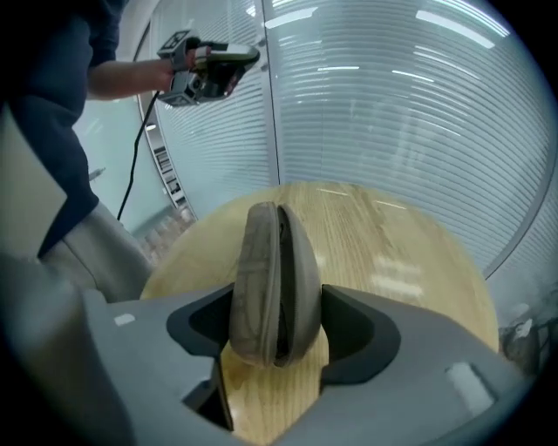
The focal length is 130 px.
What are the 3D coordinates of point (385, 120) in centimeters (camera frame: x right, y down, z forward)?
(28.9, -27.6, 24.8)

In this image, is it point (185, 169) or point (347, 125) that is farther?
point (185, 169)

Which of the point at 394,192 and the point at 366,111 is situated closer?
the point at 366,111

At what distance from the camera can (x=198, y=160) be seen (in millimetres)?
772

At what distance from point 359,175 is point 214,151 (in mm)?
727

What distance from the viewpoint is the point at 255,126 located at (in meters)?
0.446

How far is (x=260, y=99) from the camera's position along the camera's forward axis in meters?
0.371

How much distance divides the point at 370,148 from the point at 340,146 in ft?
0.297

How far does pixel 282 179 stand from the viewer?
1.754 ft

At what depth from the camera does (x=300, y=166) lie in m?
0.467

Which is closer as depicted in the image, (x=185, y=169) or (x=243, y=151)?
(x=243, y=151)

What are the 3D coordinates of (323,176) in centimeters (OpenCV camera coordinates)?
(15.3, -16.2, 44.6)

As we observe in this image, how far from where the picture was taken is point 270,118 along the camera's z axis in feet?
1.308

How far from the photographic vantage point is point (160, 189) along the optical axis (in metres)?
1.891

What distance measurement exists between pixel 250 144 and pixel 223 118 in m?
0.202

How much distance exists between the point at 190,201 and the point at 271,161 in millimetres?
1187

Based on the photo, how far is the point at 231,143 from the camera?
553 millimetres
